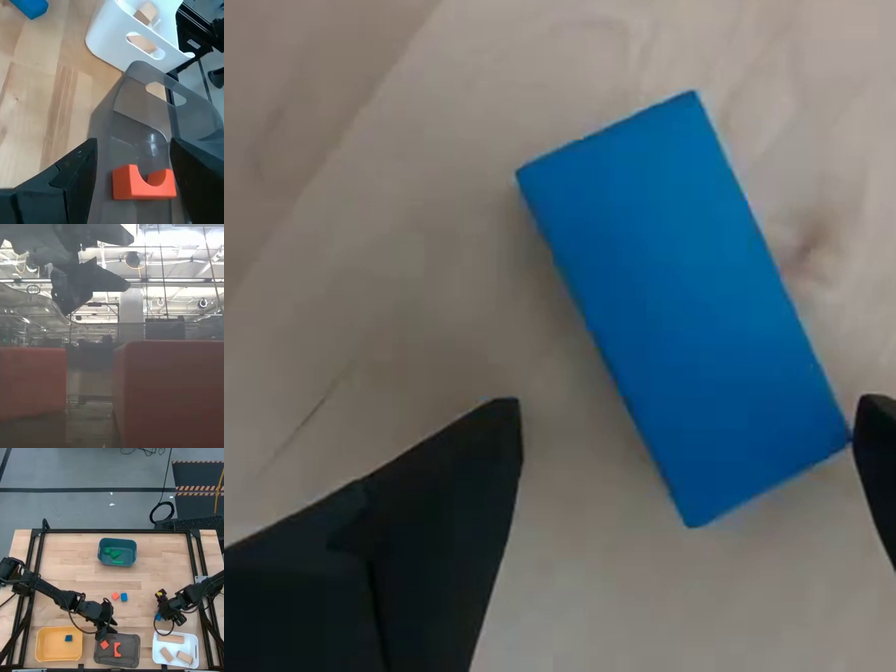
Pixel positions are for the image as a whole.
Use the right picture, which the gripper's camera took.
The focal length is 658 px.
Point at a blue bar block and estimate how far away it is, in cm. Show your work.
Position in the image: (677, 307)
Endpoints: (604, 131), (769, 488)
Span in pixels = √((769 − 604)² + (488 − 131)²) = 393 px
Actual span ≈ 5.7 cm
Depth = focal length × actual span / span in pixels = 658 × 5.7 / 393 = 9.5 cm
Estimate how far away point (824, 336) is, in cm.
11.2
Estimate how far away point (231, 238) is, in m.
0.100
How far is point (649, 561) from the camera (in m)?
0.110
